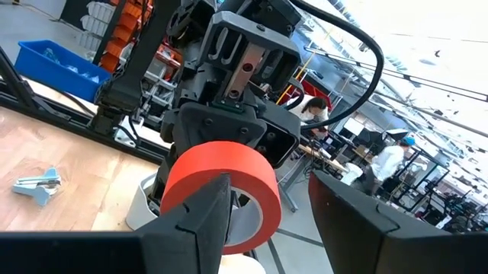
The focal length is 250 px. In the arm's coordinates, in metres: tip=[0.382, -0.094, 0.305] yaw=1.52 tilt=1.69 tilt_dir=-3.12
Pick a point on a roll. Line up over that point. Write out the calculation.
Roll: at (227, 158)
Spot straight below the gripper: (264, 186)
Gap right in the picture ~ -0.020 m
Gap up in the picture ~ 0.010 m
Picture right, in the arm's axes = (cos(yaw), sin(yaw)) = (cos(1.52), sin(1.52)) = (0.051, 0.999)
Picture up, in the arm's axes = (-sin(yaw), cos(yaw)) = (-0.999, 0.051)
Move = gap right * picture right + gap up * picture up = -0.020 * (0.051, 0.999) + 0.010 * (-0.999, 0.051) = (-0.011, -0.019) m
New position = tip + move = (0.382, -0.094) + (-0.011, -0.019) = (0.371, -0.113) m
Length of the move = sqrt((-0.011)**2 + (-0.019)**2) = 0.022 m
Already lined up (within 0.02 m)? 0.022 >= 0.02, so no
